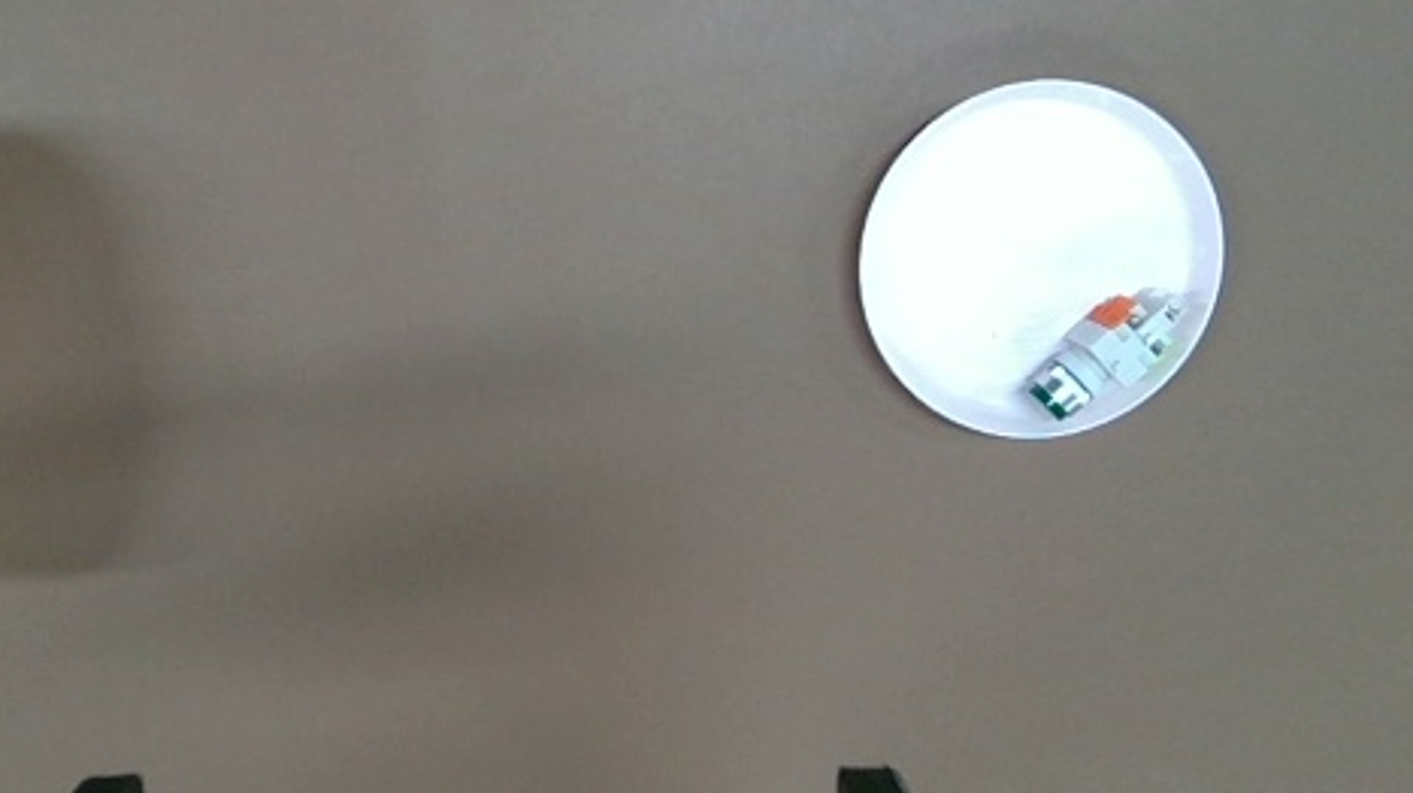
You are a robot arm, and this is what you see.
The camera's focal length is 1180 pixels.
depth of the plate at <1051, 198> (inches): 23.9
the plate at <1051, 198> est. width (inches): 7.3
